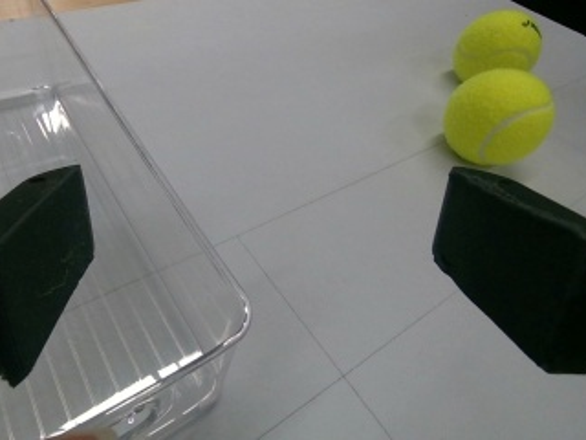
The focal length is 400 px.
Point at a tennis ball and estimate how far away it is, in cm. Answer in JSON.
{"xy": [499, 118], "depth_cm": 25.7}
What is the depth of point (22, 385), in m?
0.164
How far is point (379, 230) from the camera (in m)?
0.244
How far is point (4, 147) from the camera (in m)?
0.250
